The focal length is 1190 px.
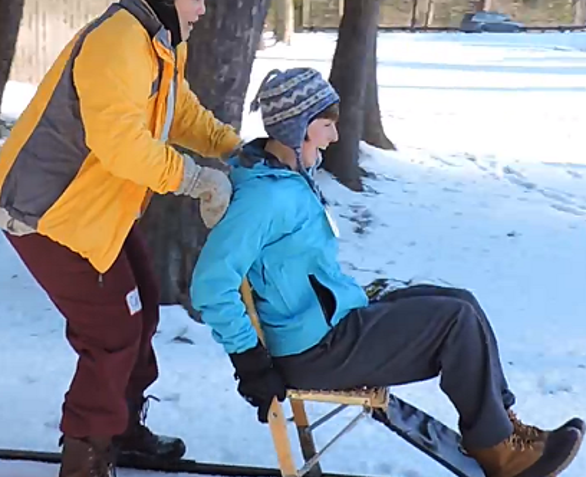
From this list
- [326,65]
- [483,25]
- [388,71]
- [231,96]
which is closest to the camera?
[231,96]

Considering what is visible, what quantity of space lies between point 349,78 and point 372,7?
74 centimetres

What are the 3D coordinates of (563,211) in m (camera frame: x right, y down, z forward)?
(2.51, -0.25, 11.16)

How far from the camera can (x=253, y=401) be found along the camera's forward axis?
3604mm

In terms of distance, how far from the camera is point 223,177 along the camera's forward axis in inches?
140

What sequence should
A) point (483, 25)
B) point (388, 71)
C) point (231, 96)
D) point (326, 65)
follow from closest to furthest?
point (231, 96) < point (326, 65) < point (388, 71) < point (483, 25)

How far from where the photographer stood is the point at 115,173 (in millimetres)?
3437

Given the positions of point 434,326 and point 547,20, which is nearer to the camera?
point 434,326

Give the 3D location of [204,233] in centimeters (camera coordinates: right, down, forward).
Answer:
(-47, -3, 629)

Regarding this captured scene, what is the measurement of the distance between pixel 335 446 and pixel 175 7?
6.21 feet

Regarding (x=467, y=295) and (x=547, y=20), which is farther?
(x=547, y=20)

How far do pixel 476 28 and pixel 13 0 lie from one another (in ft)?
149

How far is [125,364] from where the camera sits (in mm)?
3699

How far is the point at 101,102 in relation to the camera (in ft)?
11.2

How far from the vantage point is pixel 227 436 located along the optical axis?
15.5 feet

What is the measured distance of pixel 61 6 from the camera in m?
15.2

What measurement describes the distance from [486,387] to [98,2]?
485 inches

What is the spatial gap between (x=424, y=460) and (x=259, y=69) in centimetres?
1961

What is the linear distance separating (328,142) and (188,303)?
2.70 meters

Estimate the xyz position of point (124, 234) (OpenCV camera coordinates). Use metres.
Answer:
(-0.52, -0.01, 3.66)

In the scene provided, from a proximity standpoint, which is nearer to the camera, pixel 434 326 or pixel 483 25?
pixel 434 326

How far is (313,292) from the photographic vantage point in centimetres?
374

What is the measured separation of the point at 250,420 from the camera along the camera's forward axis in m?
4.90
